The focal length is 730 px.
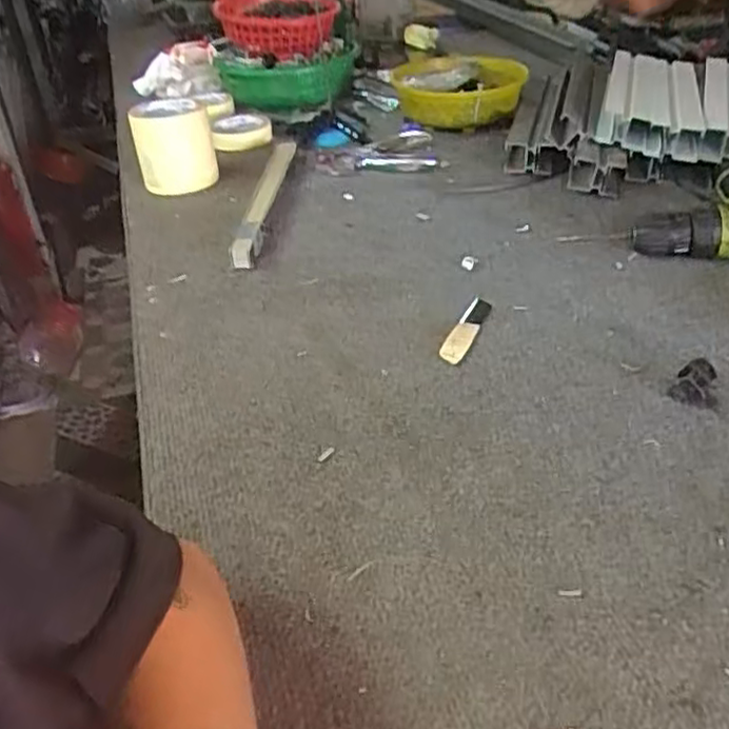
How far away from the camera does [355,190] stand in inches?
33.85

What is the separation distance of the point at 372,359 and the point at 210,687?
320mm

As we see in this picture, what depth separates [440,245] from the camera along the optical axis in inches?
28.24

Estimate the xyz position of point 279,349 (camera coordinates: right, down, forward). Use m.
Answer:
(-0.070, -0.013, 0.601)

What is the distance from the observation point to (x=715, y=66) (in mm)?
1005

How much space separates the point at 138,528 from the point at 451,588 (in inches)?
6.81

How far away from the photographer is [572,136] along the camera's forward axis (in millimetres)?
831

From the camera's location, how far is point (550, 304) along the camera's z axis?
0.635 metres

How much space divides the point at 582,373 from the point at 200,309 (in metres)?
0.333

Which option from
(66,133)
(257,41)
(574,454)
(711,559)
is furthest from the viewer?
(66,133)

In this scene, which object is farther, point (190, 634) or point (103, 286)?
point (103, 286)

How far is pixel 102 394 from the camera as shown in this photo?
6.858ft

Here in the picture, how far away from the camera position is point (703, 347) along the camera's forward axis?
57.0 cm

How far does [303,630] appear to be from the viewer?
0.381 m

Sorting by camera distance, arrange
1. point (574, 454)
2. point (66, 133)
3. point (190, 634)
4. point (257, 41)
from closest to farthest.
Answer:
point (190, 634)
point (574, 454)
point (257, 41)
point (66, 133)

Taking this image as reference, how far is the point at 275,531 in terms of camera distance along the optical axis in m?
0.441

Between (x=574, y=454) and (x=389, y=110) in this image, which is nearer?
(x=574, y=454)

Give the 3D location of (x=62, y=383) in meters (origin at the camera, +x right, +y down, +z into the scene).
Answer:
(-0.863, 0.056, 2.075)

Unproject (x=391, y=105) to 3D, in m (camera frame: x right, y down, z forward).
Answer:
(0.037, -0.357, 1.001)

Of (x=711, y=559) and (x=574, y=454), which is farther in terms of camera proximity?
(x=574, y=454)

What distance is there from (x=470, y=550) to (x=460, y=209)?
1.516 feet

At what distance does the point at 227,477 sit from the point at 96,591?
6.93 inches

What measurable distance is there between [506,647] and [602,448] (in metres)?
0.167
